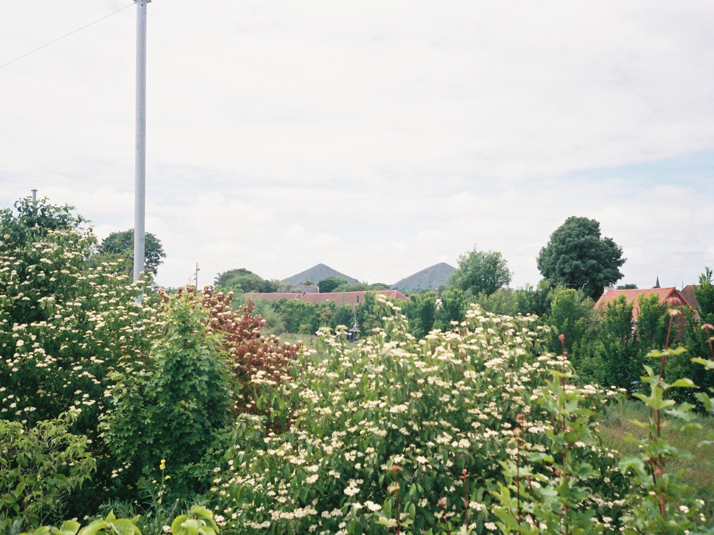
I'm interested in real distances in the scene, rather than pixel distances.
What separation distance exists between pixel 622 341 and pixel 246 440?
49.8 feet

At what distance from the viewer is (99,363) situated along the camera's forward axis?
701 cm

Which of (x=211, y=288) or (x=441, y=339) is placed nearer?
(x=441, y=339)

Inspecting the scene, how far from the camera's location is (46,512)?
5.41 meters

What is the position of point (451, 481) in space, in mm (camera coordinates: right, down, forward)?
(793, 1803, 4277)

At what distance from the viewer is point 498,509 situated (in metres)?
1.90

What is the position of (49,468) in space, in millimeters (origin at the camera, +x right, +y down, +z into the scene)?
(-3047, 1997, 5182)

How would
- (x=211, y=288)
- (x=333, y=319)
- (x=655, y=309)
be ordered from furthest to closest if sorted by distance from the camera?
(x=333, y=319), (x=655, y=309), (x=211, y=288)

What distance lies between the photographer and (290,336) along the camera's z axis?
30404 mm

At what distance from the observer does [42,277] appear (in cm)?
770

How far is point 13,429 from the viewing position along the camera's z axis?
489 centimetres

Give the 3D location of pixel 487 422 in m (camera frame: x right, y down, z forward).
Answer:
(1.25, 1.49, 4.88)

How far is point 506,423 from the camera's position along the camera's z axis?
4.80 meters

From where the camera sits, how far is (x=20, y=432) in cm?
488

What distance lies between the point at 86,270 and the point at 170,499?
14.9 ft

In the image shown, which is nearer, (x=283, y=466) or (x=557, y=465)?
(x=557, y=465)

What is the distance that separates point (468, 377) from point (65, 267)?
6.70 meters

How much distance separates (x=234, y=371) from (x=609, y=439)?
7.12 metres

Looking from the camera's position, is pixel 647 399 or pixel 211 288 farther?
pixel 211 288

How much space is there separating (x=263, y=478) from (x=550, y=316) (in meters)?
19.3

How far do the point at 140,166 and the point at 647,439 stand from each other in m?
8.95

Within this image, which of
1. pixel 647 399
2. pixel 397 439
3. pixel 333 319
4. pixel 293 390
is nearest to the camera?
pixel 647 399

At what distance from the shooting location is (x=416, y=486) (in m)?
3.80
